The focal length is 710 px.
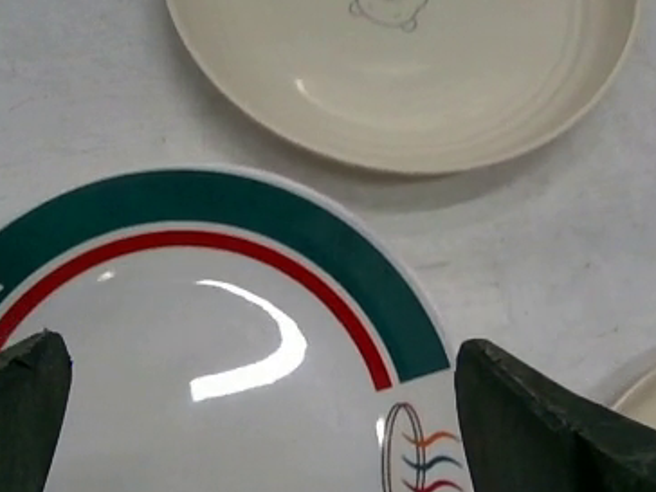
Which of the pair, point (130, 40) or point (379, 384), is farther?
point (130, 40)

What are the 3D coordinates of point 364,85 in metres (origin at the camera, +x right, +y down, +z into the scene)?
(0.015, -0.066, 0.299)

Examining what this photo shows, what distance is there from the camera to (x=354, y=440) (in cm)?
25.9

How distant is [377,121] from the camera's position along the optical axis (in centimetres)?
29.3

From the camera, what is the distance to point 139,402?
0.837 feet

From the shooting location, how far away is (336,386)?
264mm

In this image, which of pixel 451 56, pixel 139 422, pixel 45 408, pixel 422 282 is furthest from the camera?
pixel 451 56

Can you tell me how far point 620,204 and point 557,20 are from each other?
0.09 m

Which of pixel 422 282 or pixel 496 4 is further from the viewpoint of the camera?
pixel 496 4

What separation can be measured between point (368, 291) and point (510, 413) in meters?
0.15

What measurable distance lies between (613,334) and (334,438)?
11.8 centimetres

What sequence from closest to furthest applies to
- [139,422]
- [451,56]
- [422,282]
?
[139,422]
[422,282]
[451,56]

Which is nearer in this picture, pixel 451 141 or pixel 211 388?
pixel 211 388

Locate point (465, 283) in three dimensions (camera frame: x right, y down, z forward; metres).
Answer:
(0.054, 0.015, 0.283)

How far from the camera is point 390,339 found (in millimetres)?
262

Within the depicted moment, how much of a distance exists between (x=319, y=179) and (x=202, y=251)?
2.25 inches

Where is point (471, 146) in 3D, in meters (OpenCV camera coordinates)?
(0.057, -0.040, 0.291)

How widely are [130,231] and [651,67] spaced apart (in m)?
0.24

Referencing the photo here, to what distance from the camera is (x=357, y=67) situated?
0.987ft

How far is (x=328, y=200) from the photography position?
0.26 metres

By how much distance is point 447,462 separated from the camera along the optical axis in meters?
0.25

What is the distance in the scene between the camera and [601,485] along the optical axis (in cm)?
8.1

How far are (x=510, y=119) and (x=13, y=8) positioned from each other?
0.712 feet
